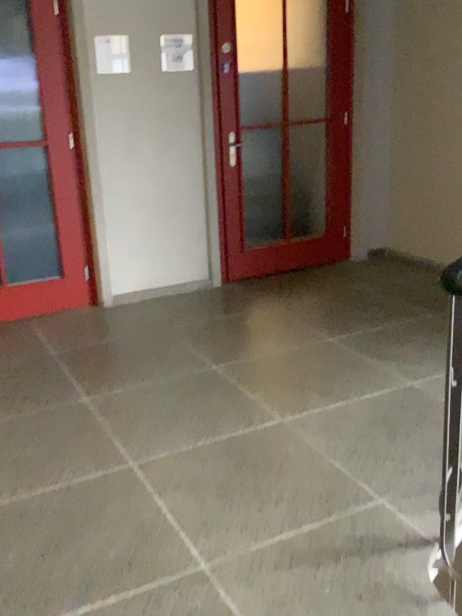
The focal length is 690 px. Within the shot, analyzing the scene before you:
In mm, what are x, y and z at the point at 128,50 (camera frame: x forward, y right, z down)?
(4258, -642, -1614)

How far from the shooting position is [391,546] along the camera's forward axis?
2.21 meters

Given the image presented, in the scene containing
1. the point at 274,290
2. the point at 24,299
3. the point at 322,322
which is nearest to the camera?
the point at 322,322

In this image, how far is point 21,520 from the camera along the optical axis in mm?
2397

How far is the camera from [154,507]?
2.46 metres

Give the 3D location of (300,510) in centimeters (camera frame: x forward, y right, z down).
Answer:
(240, 24, 70)

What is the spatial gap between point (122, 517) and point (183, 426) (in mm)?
659

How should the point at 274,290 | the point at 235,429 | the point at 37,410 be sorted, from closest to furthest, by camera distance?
the point at 235,429
the point at 37,410
the point at 274,290

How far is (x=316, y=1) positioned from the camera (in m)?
4.83

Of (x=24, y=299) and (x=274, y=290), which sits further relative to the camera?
(x=274, y=290)

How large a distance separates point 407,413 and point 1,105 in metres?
2.90

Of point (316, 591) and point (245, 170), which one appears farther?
point (245, 170)

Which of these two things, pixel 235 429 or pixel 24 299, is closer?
pixel 235 429

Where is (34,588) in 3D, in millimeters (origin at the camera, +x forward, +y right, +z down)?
(2073, -585, 834)

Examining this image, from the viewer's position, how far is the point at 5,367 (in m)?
3.71

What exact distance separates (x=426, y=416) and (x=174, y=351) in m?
1.43

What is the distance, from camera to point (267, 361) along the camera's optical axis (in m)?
3.63

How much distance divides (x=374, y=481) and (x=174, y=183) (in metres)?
2.73

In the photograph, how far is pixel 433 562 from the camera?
85.8 inches

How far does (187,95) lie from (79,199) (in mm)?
989

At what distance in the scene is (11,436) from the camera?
9.80ft

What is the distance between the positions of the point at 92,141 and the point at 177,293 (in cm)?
117

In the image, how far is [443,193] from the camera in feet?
15.8
